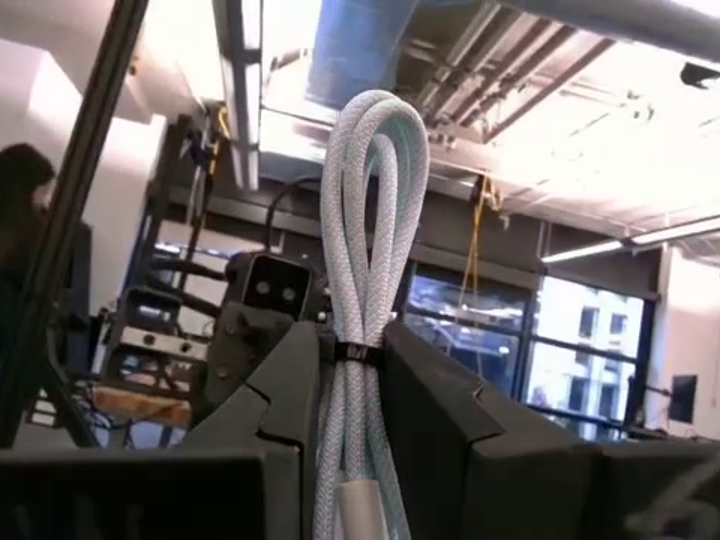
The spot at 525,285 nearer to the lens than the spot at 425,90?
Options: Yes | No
No
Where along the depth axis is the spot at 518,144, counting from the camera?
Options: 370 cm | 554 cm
370 cm
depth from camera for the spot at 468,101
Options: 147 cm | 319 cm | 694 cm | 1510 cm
319 cm
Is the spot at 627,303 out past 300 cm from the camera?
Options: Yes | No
Yes
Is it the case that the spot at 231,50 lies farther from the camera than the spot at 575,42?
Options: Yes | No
No
